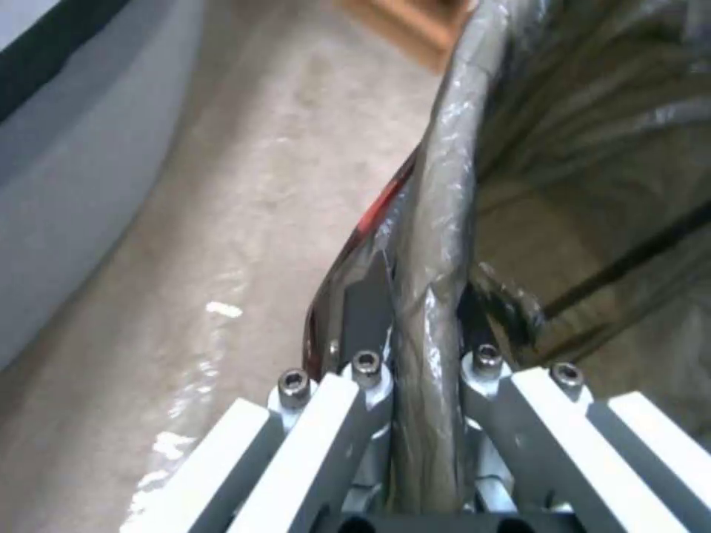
> Next: the spot at pixel (211,101) or the spot at pixel (97,283), which is closer to the camera? Answer in a sentence.
I'd say the spot at pixel (97,283).
> What distance separates the spot at pixel (415,57) from the camera? Tell me briefly.
Approximately 96 centimeters.
> Tell me the distance from the camera to the spot at pixel (183,160). Answer in a sentence.
That's 54 centimeters.
> How far from the camera would you say the spot at pixel (24,423) is? Tell me briefly.
34 centimeters from the camera.
> Checking: how far is the spot at pixel (96,253) from the spot at pixel (211,101)? Tell me briefly.
29 centimeters
> Between the spot at pixel (183,160) and the spot at pixel (97,283), what's the distance? Tell me briefly.
~19 centimeters
> Depth reading at the spot at pixel (22,416)? Answer in a sentence.
That's 34 centimeters.
